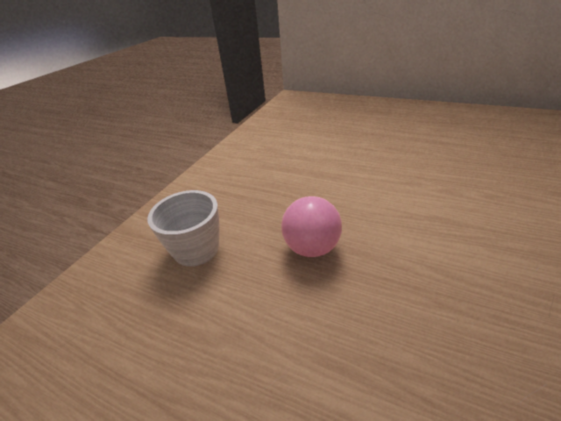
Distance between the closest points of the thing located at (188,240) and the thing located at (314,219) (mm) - 68 mm
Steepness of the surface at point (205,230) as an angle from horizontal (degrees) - 85 deg
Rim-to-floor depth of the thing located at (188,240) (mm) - 55 mm
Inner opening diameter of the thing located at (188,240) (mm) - 64 mm
